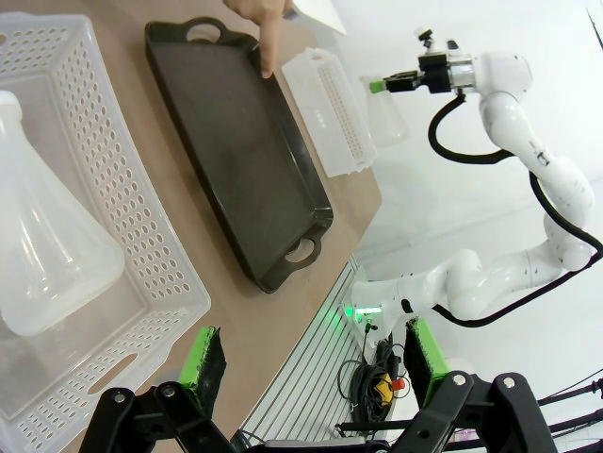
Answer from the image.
Does pixel column 571, row 404 appear deeper in the image than pixel column 251, row 293?
Yes.
pixel column 426, row 387 vs pixel column 116, row 257, which is further away
pixel column 116, row 257
I need to know: is pixel column 316, row 303 nearer the camera than pixel column 110, row 365 is?
No.
How far is pixel column 374, row 104 from me, looking through this camera (cm)?
68.7
how far away is pixel column 374, row 104 from pixel column 251, row 293
(Unit: cm)
48.5
